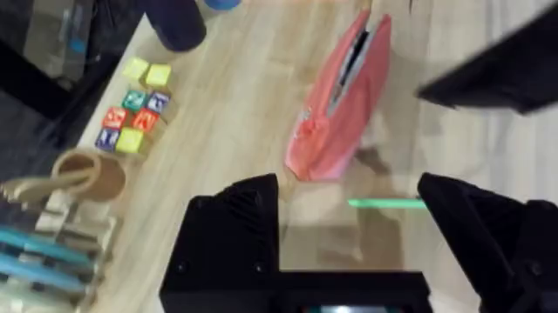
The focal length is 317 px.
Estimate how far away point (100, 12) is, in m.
1.70
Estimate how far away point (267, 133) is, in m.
0.43
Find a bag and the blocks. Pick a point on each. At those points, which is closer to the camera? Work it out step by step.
Bag: at (339, 103), depth ≈ 33.6 cm
Blocks: at (144, 120), depth ≈ 42.2 cm
Comparison: 33.6 < 42.2
Answer: bag
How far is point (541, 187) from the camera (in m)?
0.39
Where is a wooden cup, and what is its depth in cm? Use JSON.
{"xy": [109, 179], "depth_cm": 39.2}
